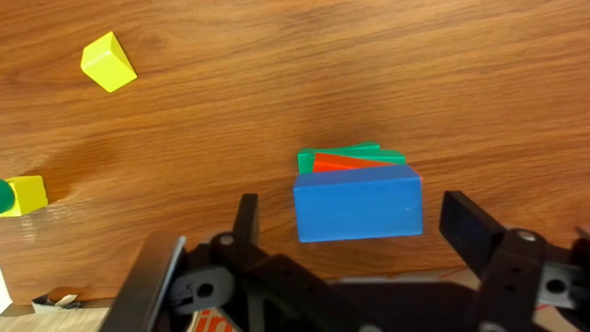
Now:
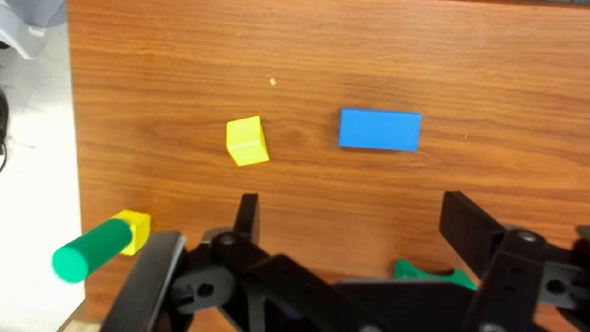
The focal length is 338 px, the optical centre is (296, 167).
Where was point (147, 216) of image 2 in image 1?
[37, 177]
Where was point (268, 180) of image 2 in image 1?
[144, 99]
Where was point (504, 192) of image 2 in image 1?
[389, 37]
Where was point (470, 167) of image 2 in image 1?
[344, 19]
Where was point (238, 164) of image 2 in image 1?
[108, 90]
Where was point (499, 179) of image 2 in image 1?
[379, 23]
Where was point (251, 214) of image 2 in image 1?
on the gripper
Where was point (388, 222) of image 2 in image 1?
[280, 110]
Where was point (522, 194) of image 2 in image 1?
[409, 32]
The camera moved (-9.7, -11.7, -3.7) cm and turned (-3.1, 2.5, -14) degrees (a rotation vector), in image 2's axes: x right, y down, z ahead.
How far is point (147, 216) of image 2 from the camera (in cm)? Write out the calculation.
Match in image 1: (37, 177)
Lens distortion: small
With the camera's turn undone = (37, 177) rotated by (3.1, -2.5, 14) degrees = (19, 92)
Disparity in x = 19 - 147 = -128 px
Pixels from centre = 19 - 296 = -277 px
Depth = (focal length · move right - pixels from centre · move ahead) / disparity = (338 · (-9.7) - (-277) · (-3.7)) / (-128) = (-3278.6 - 1024.9) / (-128) = -4303.5 / (-128) = 33.6 cm
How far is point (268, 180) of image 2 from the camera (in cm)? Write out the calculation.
Match in image 1: (144, 99)
Lens distortion: small
With the camera's turn undone = (144, 99) rotated by (3.1, -2.5, 14) degrees = (148, 40)
Disparity in y = 40 - 180 = -140 px
Pixels from centre = 40 - 167 = -127 px
Depth = (focal length · move down - pixels from centre · move ahead) / disparity = (338 · (-11.7) - (-127) · (-3.7)) / (-140) = (-3954.6 - 469.9) / (-140) = -4424.5 / (-140) = 31.6 cm
